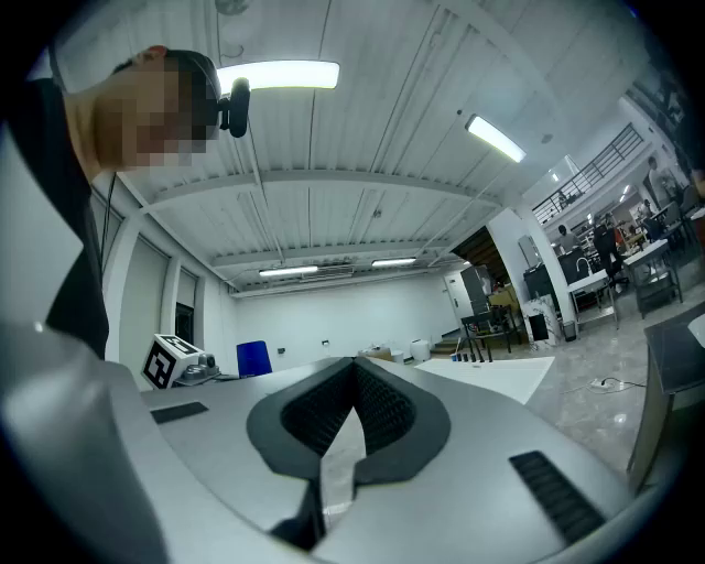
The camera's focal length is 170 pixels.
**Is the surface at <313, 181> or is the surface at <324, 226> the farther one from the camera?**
surface at <324, 226>

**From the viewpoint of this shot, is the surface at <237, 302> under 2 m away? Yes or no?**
no

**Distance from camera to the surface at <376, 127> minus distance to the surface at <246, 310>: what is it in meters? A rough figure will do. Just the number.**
-2.7

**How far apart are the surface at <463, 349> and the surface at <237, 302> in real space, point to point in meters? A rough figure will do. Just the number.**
6.2

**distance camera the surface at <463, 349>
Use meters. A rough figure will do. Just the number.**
3.7

